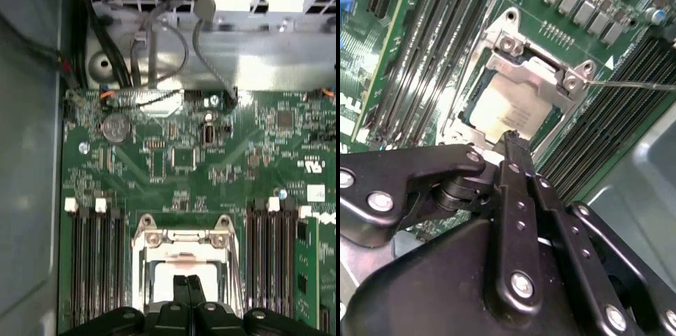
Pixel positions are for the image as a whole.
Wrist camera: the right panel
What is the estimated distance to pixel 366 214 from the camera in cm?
6.4

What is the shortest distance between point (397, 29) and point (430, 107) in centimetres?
5.4

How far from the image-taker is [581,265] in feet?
0.27

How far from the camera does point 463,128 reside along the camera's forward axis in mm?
183

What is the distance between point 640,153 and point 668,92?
0.141ft

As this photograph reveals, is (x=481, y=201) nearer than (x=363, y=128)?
Yes

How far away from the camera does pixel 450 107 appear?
0.18 meters

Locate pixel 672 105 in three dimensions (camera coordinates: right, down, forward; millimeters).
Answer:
(109, -42, 190)

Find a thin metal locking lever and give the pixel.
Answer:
(644, 85)

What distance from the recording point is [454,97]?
177 millimetres

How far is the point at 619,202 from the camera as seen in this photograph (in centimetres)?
19.5

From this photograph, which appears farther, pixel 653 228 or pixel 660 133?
pixel 660 133

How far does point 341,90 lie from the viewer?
0.564 feet

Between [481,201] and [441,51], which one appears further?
[441,51]

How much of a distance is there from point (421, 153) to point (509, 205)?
37 millimetres

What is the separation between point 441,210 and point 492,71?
0.10m

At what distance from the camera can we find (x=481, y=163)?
0.12 m

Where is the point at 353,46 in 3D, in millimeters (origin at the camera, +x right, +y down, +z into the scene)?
(-93, -73, 158)

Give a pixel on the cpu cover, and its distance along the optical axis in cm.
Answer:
[546, 70], 15.9 cm
